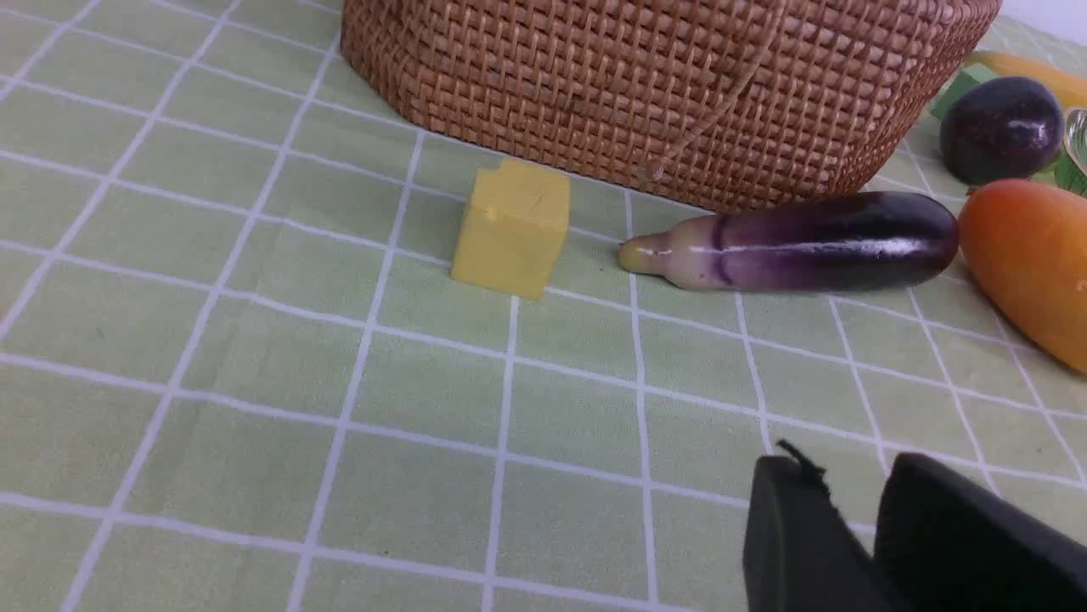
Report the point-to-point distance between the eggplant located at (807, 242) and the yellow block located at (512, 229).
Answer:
roughly 12.3 cm
